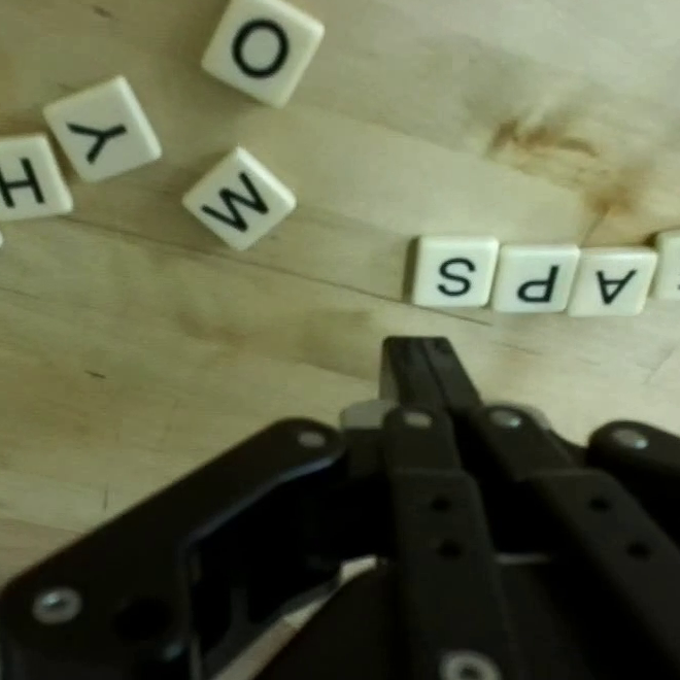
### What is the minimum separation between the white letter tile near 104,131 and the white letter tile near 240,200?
~11 mm

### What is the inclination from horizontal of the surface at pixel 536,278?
~1 deg

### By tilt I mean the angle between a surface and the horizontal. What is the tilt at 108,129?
~1 deg

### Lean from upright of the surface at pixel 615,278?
~89 deg

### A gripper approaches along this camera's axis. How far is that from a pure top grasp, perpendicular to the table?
~41 deg

